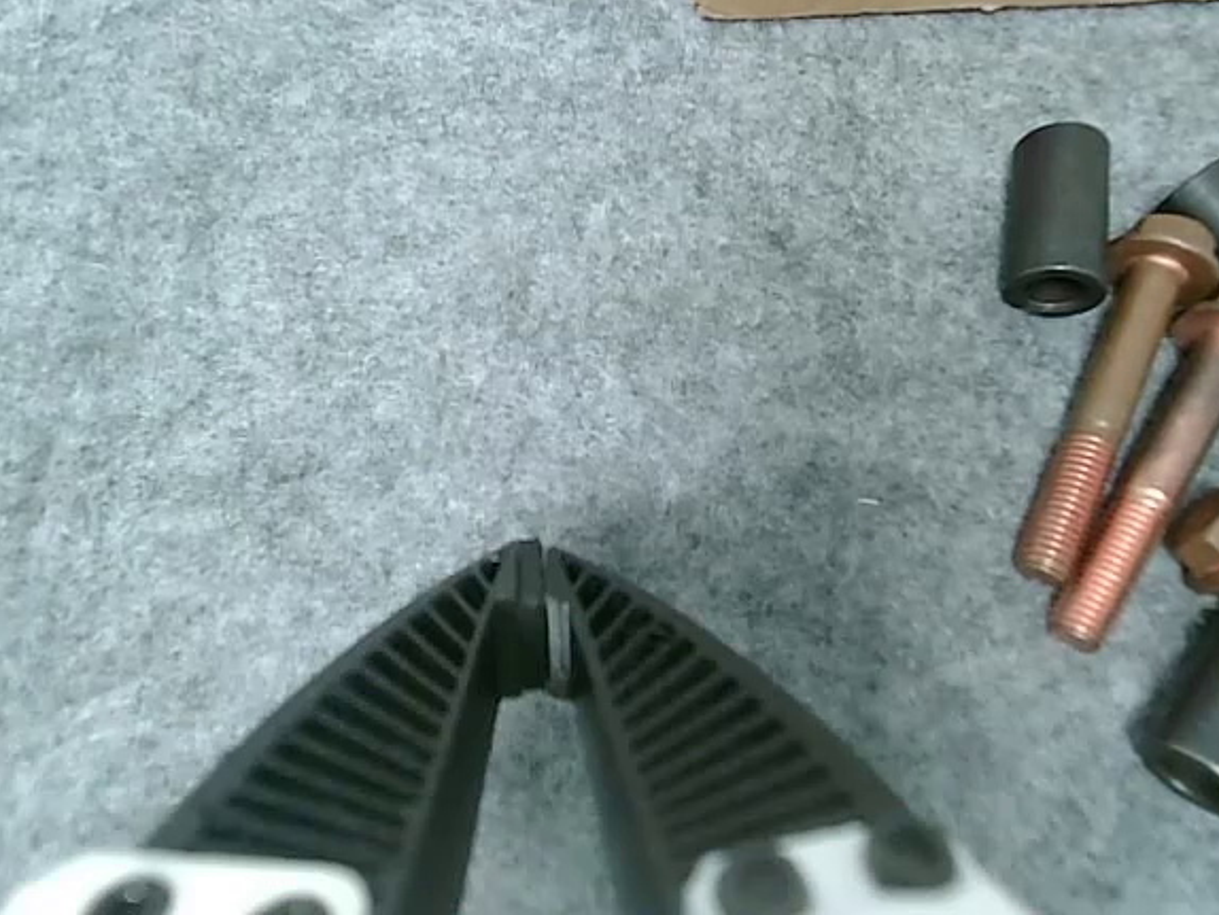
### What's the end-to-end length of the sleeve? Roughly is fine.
37 mm.

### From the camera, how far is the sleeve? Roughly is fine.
181 mm.

